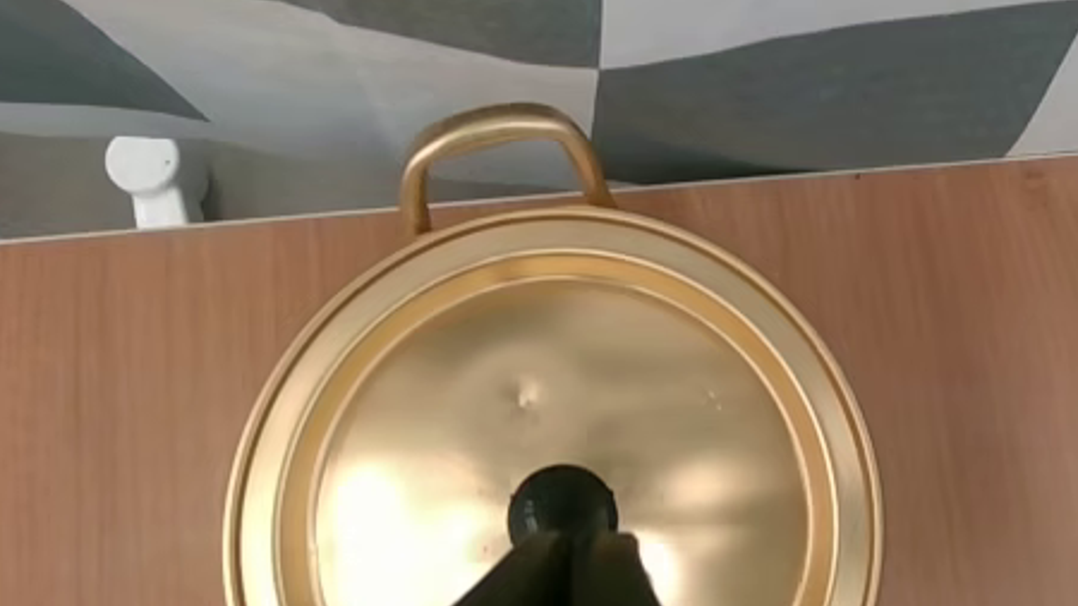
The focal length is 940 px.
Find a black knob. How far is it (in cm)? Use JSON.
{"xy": [561, 508], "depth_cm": 22.5}
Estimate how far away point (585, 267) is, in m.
0.26
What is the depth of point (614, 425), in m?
0.26
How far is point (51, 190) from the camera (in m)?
0.38
